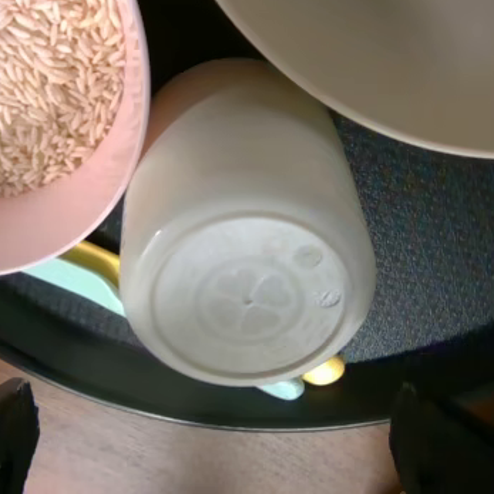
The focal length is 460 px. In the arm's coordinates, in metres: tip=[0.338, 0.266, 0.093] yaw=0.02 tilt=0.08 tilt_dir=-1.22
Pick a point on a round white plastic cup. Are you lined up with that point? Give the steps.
Round white plastic cup: at (248, 264)
Where the gripper would land: (211, 351)
Error right in the picture ≈ 0.007 m
Error up in the picture ≈ 0.024 m
Picture right, in the arm's axes = (cos(yaw), sin(yaw)) = (cos(0.02), sin(0.02)) = (1.000, 0.020)
Picture up, in the arm's axes = (-sin(yaw), cos(yaw)) = (-0.020, 1.000)
Move = error right × picture right + error up × picture up = 0.007 × (1.000, 0.020) + 0.024 × (-0.020, 1.000) = (0.007, 0.024) m
Target = tip + move = (0.338, 0.266) + (0.007, 0.024) = (0.345, 0.290) m
Distance to move = √(0.007² + 0.024²) = 0.025 m
Lined up (within 0.02 m)? 0.025 ≥ 0.02, so no
